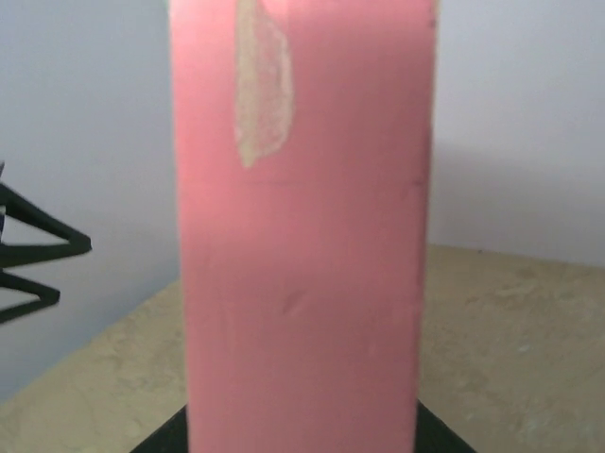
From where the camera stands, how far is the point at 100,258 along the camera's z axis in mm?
692

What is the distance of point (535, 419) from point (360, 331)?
1.322ft

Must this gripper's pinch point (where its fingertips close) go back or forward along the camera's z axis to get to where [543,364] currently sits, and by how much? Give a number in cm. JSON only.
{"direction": "forward", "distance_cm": 30.4}

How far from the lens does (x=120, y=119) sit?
27.25 inches

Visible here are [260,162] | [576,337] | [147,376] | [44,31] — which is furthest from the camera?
[44,31]

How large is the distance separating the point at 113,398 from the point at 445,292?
491mm

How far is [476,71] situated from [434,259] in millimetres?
294

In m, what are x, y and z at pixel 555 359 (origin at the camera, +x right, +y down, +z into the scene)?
(0.278, 0.148, 0.402)

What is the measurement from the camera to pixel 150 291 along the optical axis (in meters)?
0.777

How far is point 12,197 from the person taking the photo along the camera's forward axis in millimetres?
260

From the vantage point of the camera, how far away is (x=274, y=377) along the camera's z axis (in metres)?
0.055

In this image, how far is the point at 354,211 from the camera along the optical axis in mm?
51

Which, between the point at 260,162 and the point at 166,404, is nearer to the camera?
the point at 260,162

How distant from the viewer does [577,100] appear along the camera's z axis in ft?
1.423

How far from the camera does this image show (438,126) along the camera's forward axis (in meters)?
0.550

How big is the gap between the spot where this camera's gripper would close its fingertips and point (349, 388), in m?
0.042

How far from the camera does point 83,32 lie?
0.629 metres

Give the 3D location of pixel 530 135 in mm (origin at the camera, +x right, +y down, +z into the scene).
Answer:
(300, -117, 482)

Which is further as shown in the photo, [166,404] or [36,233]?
[36,233]

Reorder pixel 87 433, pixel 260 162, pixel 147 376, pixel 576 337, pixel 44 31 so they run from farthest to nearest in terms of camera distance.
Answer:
pixel 44 31, pixel 147 376, pixel 87 433, pixel 576 337, pixel 260 162

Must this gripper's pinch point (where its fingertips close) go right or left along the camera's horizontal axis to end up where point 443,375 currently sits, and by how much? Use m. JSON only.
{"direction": "right", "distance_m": 0.160}

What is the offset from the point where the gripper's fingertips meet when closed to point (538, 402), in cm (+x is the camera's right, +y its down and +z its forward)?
(23.4, 14.4, 26.9)

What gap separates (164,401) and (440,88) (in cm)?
56.8

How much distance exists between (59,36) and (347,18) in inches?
29.31

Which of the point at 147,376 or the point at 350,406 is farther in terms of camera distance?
the point at 147,376

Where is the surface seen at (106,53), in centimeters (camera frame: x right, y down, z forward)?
(-35.4, -30.9, 66.0)
